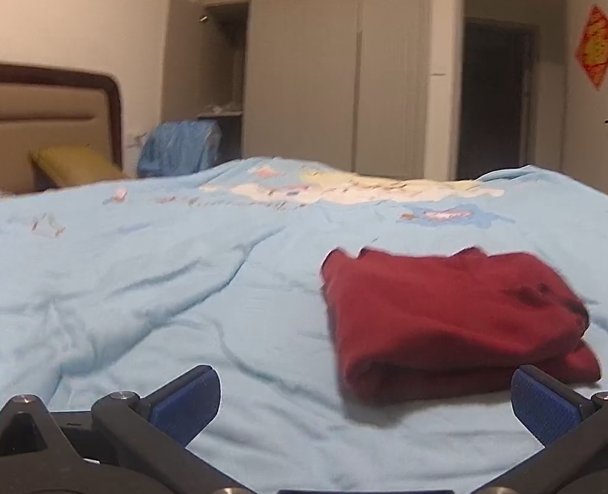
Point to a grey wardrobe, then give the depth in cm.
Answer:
(324, 61), 302.3 cm

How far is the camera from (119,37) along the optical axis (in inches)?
96.98

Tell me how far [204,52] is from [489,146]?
9.641 ft

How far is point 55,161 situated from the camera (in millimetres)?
1684

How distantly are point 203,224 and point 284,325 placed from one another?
19.70 inches

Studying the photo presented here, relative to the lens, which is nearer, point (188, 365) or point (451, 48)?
point (188, 365)

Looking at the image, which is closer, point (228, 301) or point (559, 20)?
point (228, 301)

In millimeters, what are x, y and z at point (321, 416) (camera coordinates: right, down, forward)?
(10, 113, 288)

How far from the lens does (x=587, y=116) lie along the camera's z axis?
234.3 cm

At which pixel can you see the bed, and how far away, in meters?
(118,279), 0.498 meters

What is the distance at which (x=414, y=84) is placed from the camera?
291.0 centimetres

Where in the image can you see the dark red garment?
[451,321]

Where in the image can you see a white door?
(602, 85)

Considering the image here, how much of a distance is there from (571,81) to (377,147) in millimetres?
1455

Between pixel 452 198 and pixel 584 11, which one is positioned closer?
pixel 452 198

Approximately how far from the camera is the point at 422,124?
2957 mm

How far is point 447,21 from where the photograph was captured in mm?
2759

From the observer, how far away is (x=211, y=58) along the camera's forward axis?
350.9 cm

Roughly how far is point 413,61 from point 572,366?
9.758ft

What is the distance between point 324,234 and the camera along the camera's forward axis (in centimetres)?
80.1

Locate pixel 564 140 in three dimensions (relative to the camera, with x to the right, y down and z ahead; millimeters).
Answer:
(1791, -768, 2723)
